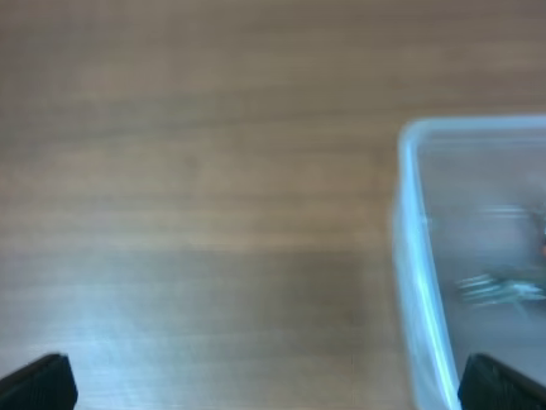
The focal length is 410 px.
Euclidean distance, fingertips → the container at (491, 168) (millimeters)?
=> 262
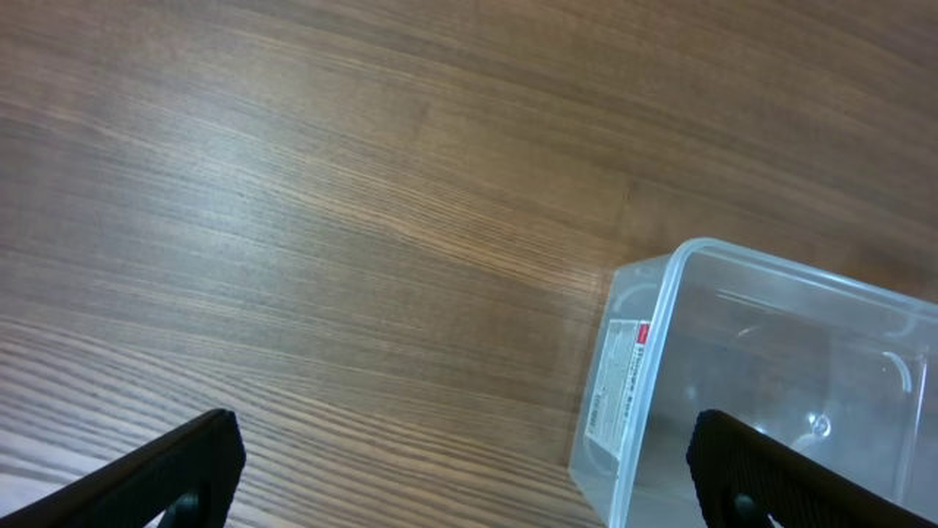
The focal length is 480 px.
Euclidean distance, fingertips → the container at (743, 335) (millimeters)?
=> 350
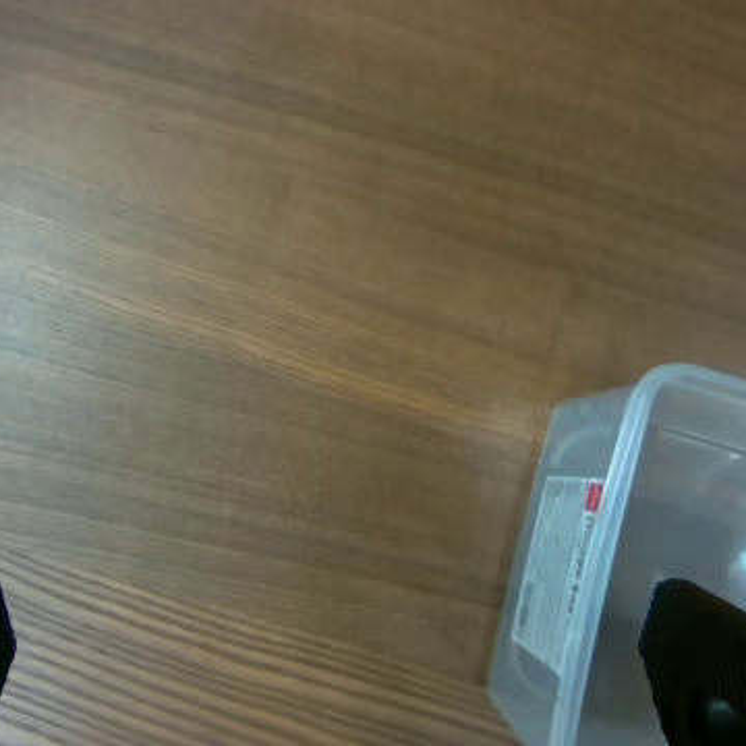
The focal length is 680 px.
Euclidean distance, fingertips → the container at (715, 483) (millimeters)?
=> 347
